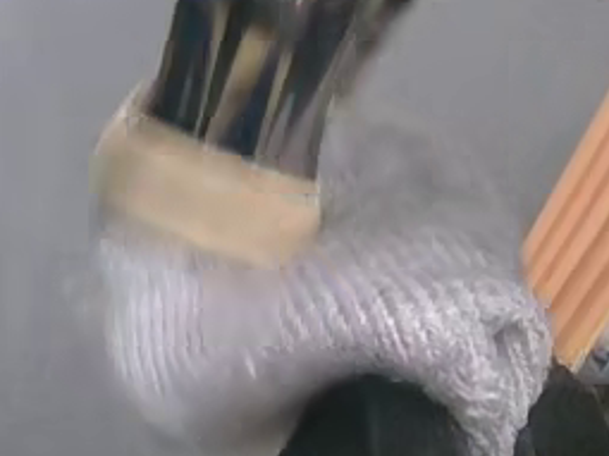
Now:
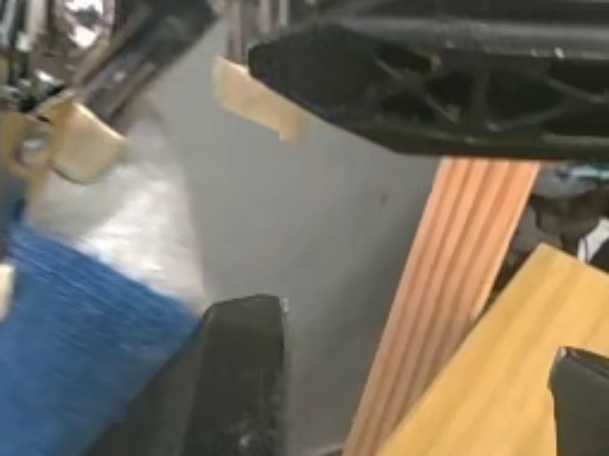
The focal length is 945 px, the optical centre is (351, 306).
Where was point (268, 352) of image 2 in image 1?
on the gripper
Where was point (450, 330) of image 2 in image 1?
out of view
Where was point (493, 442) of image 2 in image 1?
out of view
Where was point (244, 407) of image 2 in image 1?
on the gripper
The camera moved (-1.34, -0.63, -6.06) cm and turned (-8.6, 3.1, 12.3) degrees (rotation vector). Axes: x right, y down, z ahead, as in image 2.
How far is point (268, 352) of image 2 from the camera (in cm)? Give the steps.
Same point in image 1: it moves with the camera, so can't triangulate
Depth ≈ 8.2 cm
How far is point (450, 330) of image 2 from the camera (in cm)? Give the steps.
Same point in image 1: out of view, so can't triangulate
Depth ≈ 53.0 cm
